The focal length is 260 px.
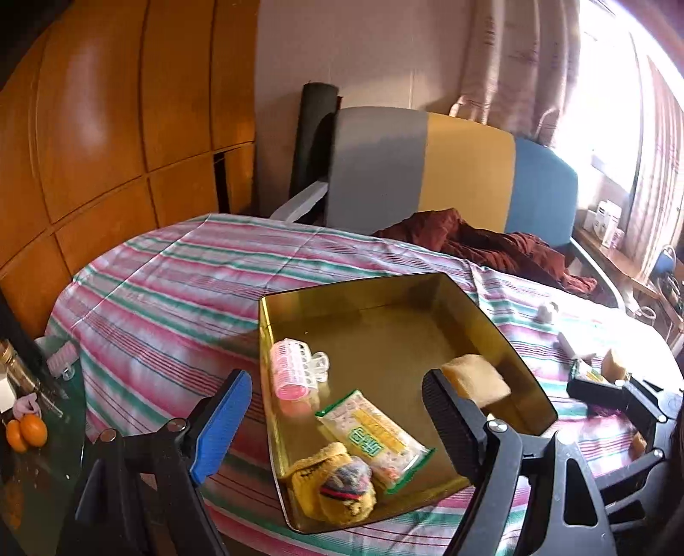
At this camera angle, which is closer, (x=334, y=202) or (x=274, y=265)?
(x=274, y=265)

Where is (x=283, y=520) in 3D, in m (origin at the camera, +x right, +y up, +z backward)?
(-0.046, -0.193, -0.166)

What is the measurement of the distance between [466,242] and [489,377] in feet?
1.623

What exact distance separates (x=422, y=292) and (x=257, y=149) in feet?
4.347

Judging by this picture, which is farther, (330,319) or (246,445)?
(330,319)

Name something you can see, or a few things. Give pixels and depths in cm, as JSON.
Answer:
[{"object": "pink hair roller", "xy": [293, 370], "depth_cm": 26.2}, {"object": "red-brown garment", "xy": [492, 244], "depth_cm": 60.4}, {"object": "green-edged snack packet", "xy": [376, 441], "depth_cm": 20.6}, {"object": "yellow sponge", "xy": [475, 379], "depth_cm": 24.2}, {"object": "shallow gold tray", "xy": [385, 334], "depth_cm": 34.9}]

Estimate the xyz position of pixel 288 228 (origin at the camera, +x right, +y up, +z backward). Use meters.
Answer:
(-0.114, 0.169, -0.609)

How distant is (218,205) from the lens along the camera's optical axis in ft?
3.540

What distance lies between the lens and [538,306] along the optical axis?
41.1 cm

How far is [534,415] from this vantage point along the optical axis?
0.212 metres

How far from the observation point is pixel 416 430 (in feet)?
0.786

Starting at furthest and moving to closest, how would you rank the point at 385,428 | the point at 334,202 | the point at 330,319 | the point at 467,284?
the point at 334,202
the point at 467,284
the point at 330,319
the point at 385,428

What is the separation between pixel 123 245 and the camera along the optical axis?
54.6cm

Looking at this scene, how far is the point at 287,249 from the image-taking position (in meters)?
0.524

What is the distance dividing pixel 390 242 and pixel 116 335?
1.876 feet

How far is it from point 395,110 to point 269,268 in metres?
0.880

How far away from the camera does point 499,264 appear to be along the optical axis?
0.570m

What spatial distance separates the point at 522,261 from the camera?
560mm
